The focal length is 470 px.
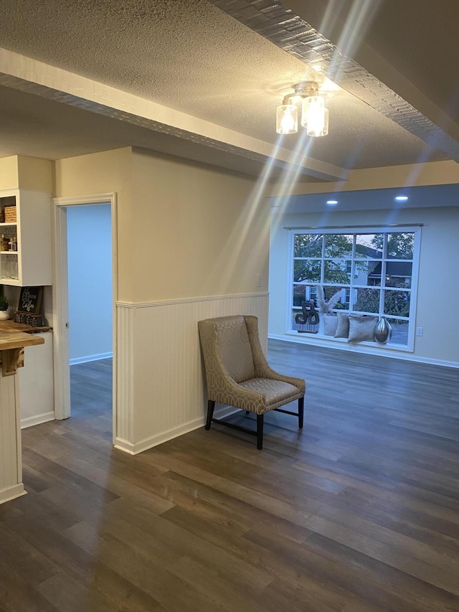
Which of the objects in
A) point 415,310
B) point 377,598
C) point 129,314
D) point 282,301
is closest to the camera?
point 377,598

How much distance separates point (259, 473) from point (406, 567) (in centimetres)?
115

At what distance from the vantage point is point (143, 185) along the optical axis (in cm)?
340

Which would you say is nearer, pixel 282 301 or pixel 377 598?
pixel 377 598

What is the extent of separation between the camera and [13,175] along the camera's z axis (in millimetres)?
3816

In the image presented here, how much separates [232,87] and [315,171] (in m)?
1.86

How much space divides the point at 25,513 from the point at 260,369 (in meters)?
2.20

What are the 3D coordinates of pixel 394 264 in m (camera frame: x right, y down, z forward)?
(2.50, -0.63, 7.17)

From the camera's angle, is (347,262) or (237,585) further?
(347,262)

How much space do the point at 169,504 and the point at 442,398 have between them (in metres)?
3.46

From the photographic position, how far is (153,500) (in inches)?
113

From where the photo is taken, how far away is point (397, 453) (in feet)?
11.9

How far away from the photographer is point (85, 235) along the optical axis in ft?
20.4

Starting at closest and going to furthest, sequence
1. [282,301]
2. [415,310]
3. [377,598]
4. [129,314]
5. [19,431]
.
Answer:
[377,598] → [19,431] → [129,314] → [415,310] → [282,301]

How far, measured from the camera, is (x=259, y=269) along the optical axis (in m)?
4.72

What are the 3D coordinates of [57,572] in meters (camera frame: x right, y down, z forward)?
(-0.81, 1.25, 2.22)

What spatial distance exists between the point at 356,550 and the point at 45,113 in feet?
9.18

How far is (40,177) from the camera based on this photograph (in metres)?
3.88

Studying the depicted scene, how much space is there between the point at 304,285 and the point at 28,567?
661 cm

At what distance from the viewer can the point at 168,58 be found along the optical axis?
196 cm

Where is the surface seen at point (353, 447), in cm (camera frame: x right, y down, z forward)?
(98, 112, 374)

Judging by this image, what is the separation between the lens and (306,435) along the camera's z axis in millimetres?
3955

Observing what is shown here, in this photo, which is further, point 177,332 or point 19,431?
point 177,332
